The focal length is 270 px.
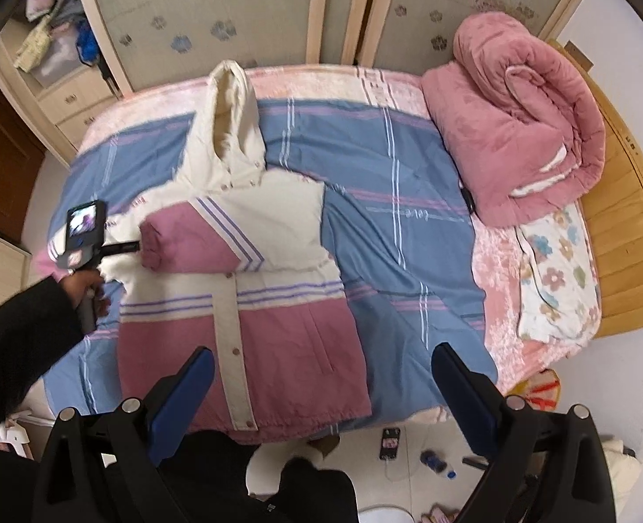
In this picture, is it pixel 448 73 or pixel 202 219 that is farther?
pixel 448 73

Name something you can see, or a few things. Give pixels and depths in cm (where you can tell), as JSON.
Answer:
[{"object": "rolled pink quilt", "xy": [513, 130], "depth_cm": 54.3}, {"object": "phone", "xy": [389, 442], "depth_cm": 90.7}, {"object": "blue striped sheet", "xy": [395, 195], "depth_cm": 68.5}, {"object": "wooden headboard", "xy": [632, 230]}, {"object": "floral pillow", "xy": [553, 270], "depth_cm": 61.0}]

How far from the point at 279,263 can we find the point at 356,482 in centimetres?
98.0

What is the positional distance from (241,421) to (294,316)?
25.9 centimetres

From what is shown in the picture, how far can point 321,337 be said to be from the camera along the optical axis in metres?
0.536

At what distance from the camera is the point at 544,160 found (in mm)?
545

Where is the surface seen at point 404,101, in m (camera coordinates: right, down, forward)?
(0.296, -0.577, 0.821)

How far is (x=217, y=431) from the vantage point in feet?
1.576

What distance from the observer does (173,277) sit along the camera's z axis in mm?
549

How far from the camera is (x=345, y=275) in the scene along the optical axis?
59.4cm

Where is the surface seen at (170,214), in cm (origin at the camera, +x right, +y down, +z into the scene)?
(-34.9, -11.1, 55.1)

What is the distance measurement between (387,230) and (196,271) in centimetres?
45.9

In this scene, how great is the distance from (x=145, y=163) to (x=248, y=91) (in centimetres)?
36.7

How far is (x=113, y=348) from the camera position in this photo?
18.84 inches

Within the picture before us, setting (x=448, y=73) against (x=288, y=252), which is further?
(x=448, y=73)

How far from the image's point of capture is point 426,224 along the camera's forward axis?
667mm

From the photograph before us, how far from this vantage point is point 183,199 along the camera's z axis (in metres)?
0.588
